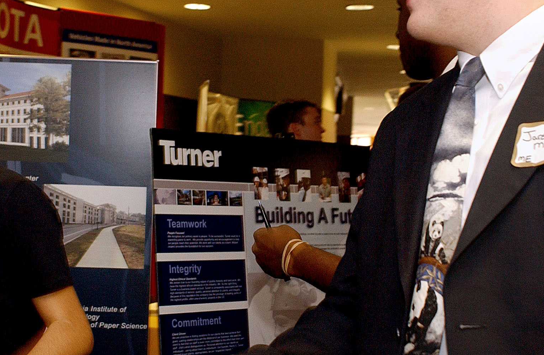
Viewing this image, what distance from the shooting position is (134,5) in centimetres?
883

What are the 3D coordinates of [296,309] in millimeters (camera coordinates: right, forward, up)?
(84, 2905, -463)

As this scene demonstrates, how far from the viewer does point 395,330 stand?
4.58ft

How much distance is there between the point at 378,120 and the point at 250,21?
39.6ft

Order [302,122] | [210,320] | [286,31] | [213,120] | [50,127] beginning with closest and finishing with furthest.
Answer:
[210,320] < [50,127] < [213,120] < [302,122] < [286,31]

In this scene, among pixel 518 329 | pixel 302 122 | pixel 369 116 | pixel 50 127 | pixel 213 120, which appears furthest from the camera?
pixel 369 116

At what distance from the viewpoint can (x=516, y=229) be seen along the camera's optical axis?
1223mm

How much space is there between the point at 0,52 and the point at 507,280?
4.75 m

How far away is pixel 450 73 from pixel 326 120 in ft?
30.5

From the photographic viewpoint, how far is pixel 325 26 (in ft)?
32.9

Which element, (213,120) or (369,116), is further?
(369,116)

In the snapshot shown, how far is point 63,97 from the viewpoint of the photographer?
3.23 m

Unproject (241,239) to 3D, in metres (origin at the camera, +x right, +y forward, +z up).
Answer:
(-0.11, 2.81, -0.21)

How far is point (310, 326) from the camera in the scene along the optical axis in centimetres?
173

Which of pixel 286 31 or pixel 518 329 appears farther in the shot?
pixel 286 31

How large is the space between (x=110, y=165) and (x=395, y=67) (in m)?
10.7

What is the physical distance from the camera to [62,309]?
2388 millimetres

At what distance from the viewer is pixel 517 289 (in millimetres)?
1216

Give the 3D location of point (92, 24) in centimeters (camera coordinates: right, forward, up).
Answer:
(-142, 633, 121)

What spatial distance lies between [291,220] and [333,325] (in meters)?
1.26

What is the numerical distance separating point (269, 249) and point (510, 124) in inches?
65.0

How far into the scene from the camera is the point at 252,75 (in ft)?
36.2

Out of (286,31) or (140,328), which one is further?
(286,31)
